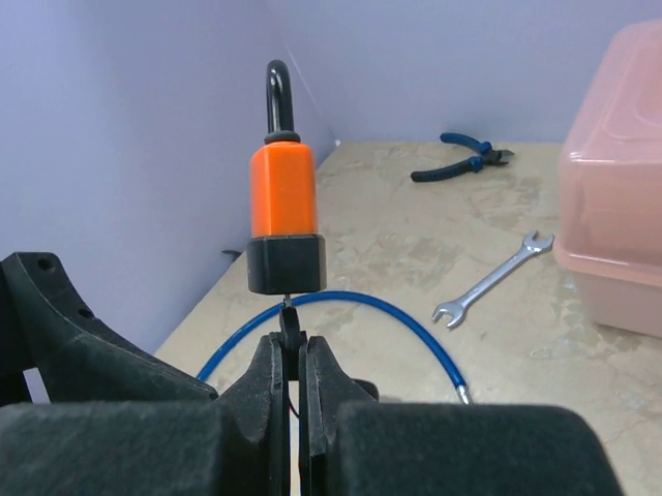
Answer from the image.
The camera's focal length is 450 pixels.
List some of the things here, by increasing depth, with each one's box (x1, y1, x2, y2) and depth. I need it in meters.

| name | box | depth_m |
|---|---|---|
| blue hose | [197, 290, 470, 403] | 0.501 |
| silver wrench | [432, 230, 554, 330] | 0.523 |
| blue pliers | [411, 132, 514, 183] | 0.668 |

